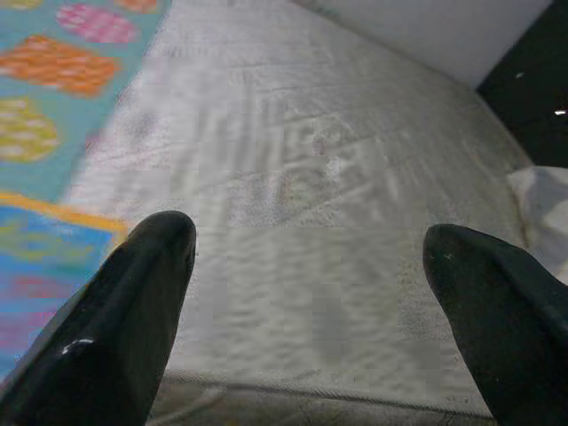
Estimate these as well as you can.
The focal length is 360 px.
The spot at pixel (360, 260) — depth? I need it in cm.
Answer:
Its depth is about 54.8 cm.
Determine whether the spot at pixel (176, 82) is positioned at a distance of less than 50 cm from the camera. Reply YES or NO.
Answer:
NO
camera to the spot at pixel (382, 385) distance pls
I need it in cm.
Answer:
I'd say 42.3 cm.
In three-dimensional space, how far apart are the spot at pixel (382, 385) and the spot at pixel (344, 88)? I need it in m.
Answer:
Approximately 0.783 m.
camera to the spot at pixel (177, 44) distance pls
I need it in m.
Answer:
I'd say 0.747 m.
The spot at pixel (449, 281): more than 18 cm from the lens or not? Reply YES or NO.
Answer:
NO
